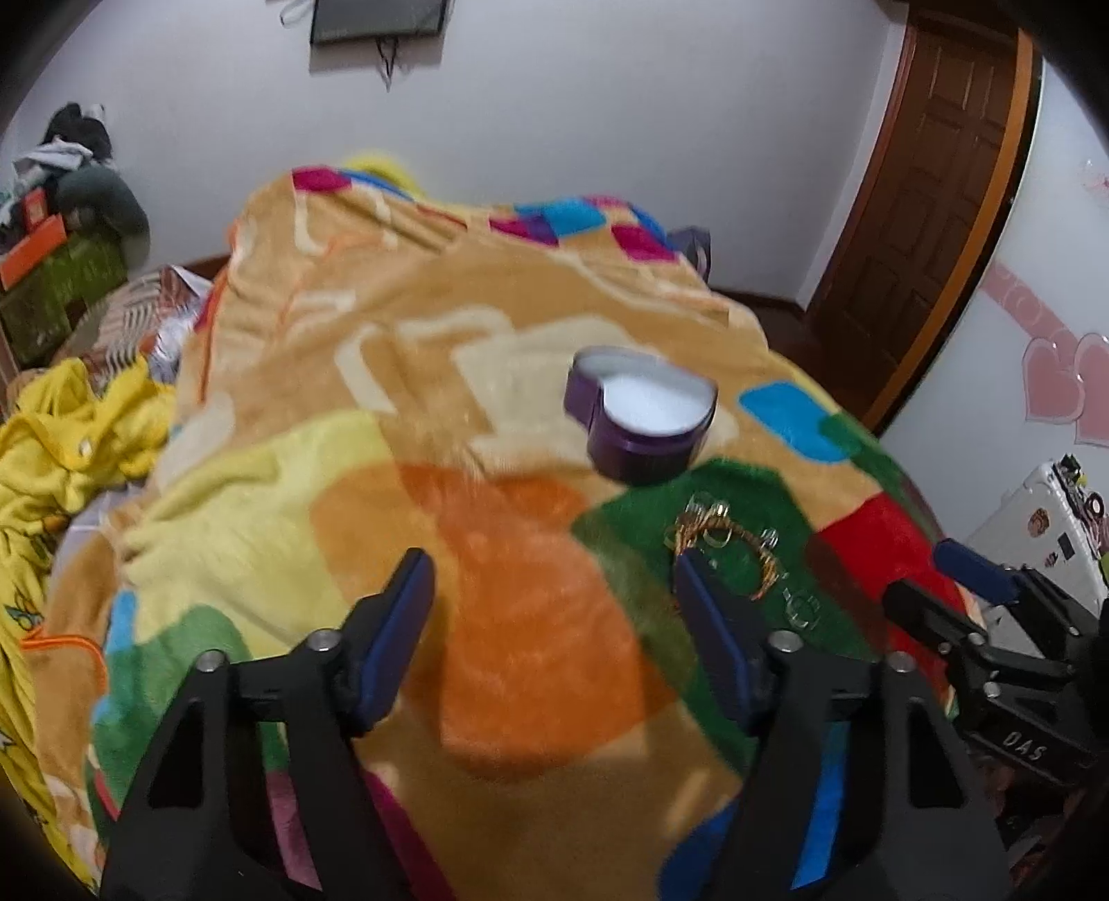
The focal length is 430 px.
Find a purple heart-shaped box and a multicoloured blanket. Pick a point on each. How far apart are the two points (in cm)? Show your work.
Purple heart-shaped box: pixel (644, 411), depth ≈ 25.7 cm
Multicoloured blanket: pixel (375, 367), depth ≈ 26.5 cm
Difference across the image ≈ 17.8 cm
Depth difference = 26.5 − 25.7 = 0.8 cm
Straight-line distance = √(difference across the image² + depth difference²) = √(17.8² + 0.8²) = 17.8 cm
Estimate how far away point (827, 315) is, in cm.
177.8
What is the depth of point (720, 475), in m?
0.249
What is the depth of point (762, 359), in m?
0.373
